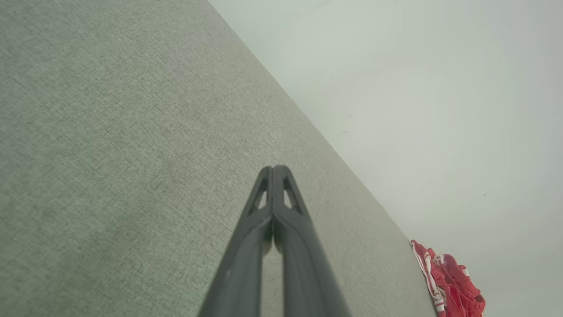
Input: Judge whether the surface at (4,124) lies more than 6.4cm away from the camera. True or false?
Output: True
Input: Find the distance between the surface at (272,23) and the surface at (518,229). (in cm)
Output: I get 93.7cm.
Input: The surface at (518,229) vs the surface at (272,23): how much deeper into the scene is the first, in cm?
Output: About 22.7cm.
Input: distance from camera to the surface at (3,186), in cm?
Output: About 11.6cm.
Input: Which has more distance from the camera: the surface at (213,179) or the surface at (194,238)?
Output: I'd go with the surface at (213,179).
Input: please estimate depth for the surface at (109,9)
(in cm)
Output: I'd say 22.2cm.
